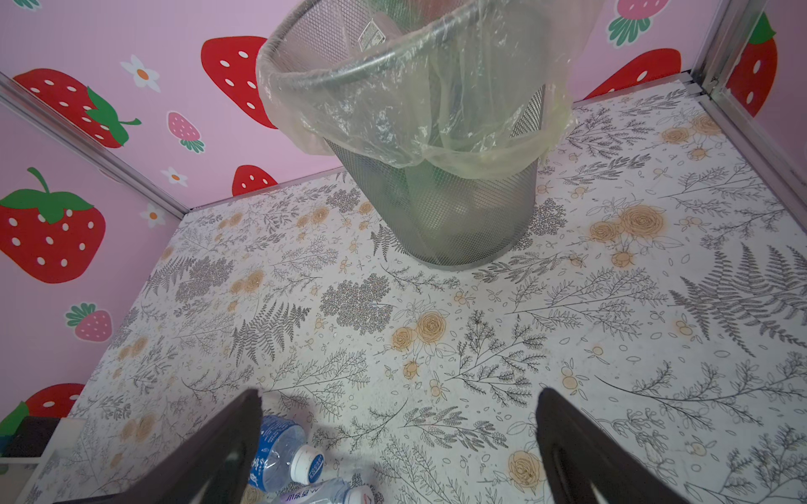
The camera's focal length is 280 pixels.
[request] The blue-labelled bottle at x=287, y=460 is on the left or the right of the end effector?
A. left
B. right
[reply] A.
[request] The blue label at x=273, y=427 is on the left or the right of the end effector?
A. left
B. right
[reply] A.
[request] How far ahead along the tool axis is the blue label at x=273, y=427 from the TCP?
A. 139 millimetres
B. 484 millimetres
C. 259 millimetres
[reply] A.
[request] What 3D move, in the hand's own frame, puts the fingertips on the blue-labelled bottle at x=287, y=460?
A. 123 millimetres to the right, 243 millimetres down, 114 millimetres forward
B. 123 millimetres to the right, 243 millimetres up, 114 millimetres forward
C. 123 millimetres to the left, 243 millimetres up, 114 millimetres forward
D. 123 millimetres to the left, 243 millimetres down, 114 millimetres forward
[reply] D.
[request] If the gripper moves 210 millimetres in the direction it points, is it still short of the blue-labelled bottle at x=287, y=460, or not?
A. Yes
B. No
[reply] B.
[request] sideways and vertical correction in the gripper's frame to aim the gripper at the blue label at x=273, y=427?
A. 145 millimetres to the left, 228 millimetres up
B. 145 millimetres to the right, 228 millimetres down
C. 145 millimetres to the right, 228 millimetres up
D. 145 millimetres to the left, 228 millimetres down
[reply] D.
